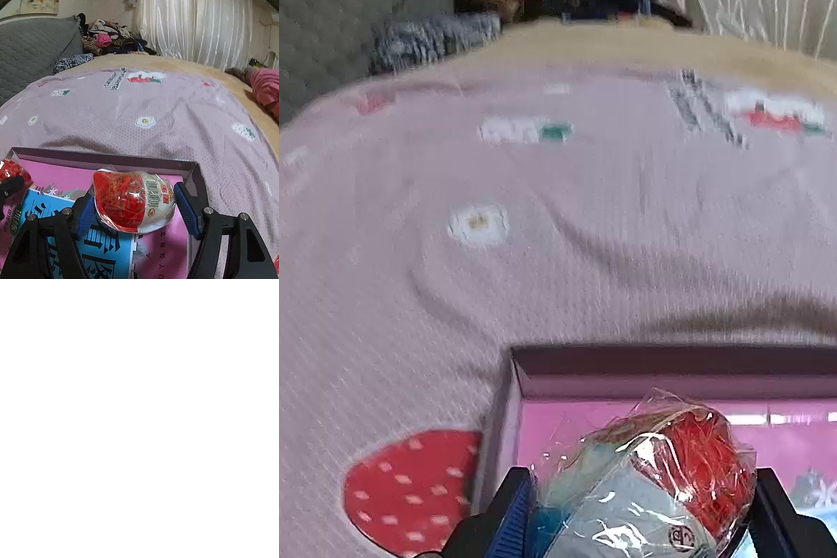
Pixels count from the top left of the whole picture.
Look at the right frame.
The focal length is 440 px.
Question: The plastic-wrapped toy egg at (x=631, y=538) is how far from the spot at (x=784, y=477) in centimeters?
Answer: about 9 cm

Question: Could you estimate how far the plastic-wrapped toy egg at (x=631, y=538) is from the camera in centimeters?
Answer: about 7 cm

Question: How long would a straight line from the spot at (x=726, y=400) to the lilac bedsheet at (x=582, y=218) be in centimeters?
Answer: about 13 cm

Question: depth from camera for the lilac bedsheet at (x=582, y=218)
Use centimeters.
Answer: about 24 cm

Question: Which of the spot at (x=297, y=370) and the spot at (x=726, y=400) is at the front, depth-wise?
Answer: the spot at (x=726, y=400)

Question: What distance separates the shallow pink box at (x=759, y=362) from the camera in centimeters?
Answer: about 15 cm

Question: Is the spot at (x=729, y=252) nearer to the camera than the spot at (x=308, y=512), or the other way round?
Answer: the spot at (x=308, y=512)

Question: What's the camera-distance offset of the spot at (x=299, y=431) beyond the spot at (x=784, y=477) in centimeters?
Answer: about 3 cm

